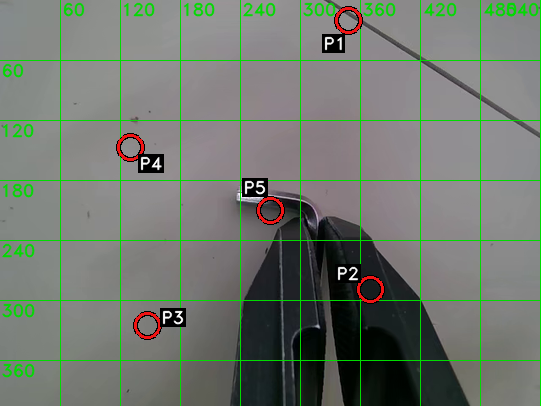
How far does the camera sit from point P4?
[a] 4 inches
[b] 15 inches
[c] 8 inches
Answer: [a] 4 inches
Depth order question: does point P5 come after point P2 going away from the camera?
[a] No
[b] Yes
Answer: [b] Yes
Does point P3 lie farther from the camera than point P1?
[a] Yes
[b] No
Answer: [b] No
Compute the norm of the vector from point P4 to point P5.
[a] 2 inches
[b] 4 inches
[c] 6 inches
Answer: [a] 2 inches
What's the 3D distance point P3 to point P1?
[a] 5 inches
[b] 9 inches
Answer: [a] 5 inches
